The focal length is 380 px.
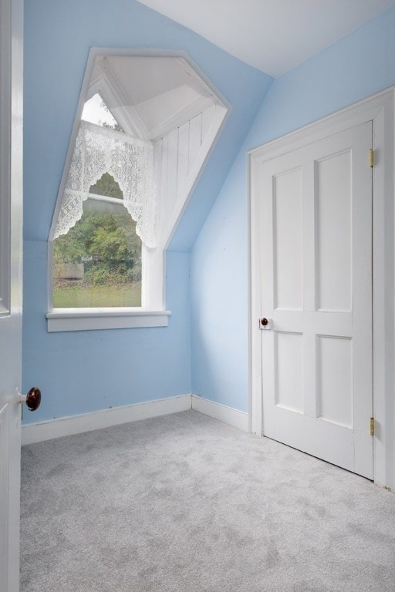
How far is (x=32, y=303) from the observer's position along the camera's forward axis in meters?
2.50

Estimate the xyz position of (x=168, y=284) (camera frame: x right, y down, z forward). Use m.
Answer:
(-0.24, -0.10, 3.16)

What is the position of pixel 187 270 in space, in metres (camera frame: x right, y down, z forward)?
(-0.08, -0.22, 3.28)

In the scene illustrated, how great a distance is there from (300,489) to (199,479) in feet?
1.68

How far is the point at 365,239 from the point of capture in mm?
1968

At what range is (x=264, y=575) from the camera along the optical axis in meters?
1.31

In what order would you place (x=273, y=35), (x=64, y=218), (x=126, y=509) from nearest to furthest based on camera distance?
(x=126, y=509)
(x=273, y=35)
(x=64, y=218)

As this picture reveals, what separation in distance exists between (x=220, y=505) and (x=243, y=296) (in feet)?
4.54

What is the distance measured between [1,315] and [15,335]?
14 centimetres

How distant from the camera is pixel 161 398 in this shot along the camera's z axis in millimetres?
3092

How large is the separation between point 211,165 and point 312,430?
1.90 m

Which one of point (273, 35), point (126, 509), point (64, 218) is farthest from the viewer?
point (64, 218)

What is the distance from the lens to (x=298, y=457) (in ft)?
7.38

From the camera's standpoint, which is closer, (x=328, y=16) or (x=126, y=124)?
(x=328, y=16)

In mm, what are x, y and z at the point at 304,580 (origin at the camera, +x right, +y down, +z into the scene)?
(363, 965, 1285)

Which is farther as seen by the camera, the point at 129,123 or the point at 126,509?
the point at 129,123

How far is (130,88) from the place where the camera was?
2.74 meters

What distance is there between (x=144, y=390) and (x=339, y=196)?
1987 millimetres

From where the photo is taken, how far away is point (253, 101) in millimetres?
2537

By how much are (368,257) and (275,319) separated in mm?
740

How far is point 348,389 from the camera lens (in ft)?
6.79

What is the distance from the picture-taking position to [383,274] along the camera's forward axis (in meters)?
1.90

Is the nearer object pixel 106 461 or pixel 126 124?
pixel 106 461
